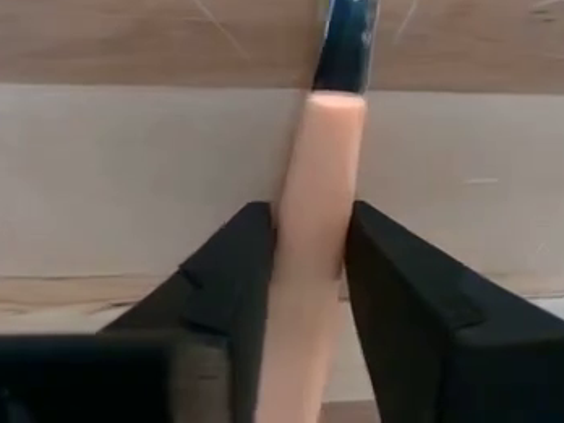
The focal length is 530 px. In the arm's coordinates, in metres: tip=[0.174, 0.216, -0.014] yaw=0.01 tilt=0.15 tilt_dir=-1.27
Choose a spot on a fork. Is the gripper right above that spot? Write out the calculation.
Fork: at (320, 190)
Where the gripper would land: (311, 223)
Gap right in the picture ≈ 0.000 m
Gap up in the picture ≈ 0.012 m
Picture right, in the arm's axes = (cos(yaw), sin(yaw)) = (cos(0.01), sin(0.01)) = (1.000, 0.010)
Picture up, in the arm's axes = (-sin(yaw), cos(yaw)) = (-0.010, 1.000)
Move = gap right * picture right + gap up * picture up = 0.000 * (1.000, 0.010) + 0.012 * (-0.010, 1.000) = (0.000, 0.012) m
Target = tip + move = (0.174, 0.216) + (0.000, 0.012) = (0.174, 0.228) m
Length of the move = sqrt(0.000^2 + 0.012^2) = 0.012 m
Lined up (within 0.02 m)? 0.012 < 0.02, so yes
